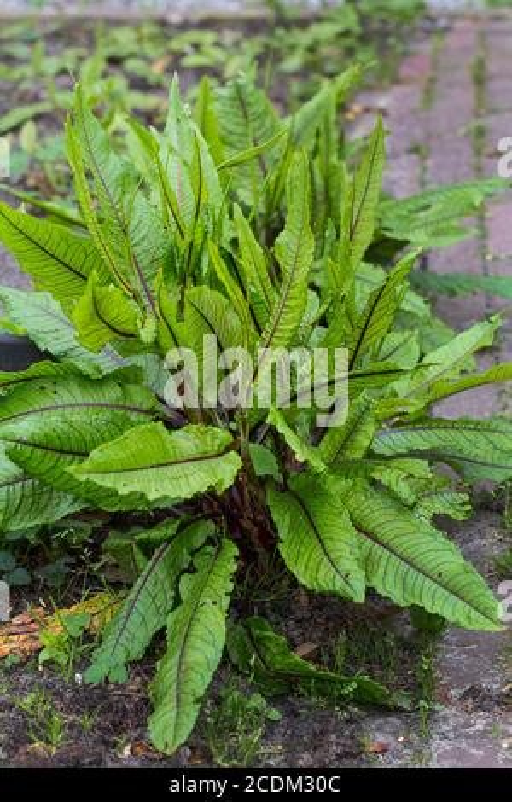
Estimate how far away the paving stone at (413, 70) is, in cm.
700.8
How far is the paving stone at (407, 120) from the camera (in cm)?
633.2
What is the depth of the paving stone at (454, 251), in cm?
505.9
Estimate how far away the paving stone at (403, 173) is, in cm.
573.8
